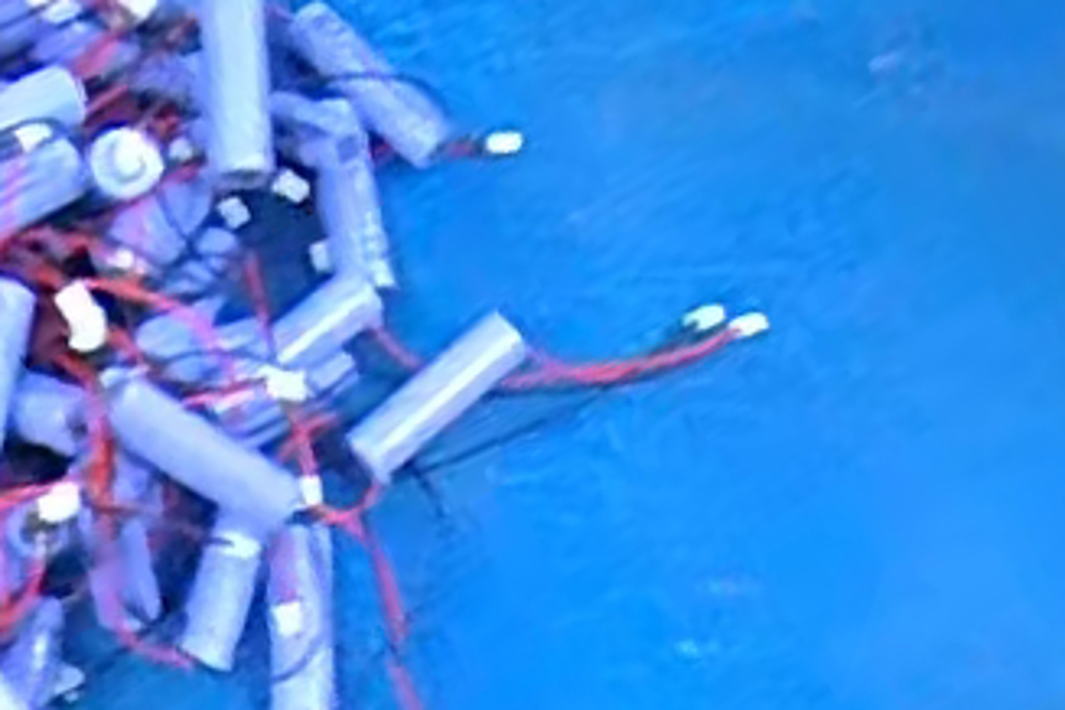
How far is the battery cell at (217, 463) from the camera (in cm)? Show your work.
Opposite edges: (104, 386), (299, 515)
Actual size ≈ 5.0 cm
Size in pixels = √((299 - 104)² + (515 - 386)²) = 234 px
Focal length ≈ 1830 px
Distance = focal length · actual size / size in pixels = 1830 · 5.0 / 234 = 39.1 cm
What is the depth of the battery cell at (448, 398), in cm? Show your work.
Opposite edges: (358, 464), (516, 327)
Actual size ≈ 5.0 cm
Size in pixels = √((516 - 358)² + (464 - 327)²) = 209 px
Distance = focal length · actual size / size in pixels = 1830 · 5.0 / 209 = 43.8 cm
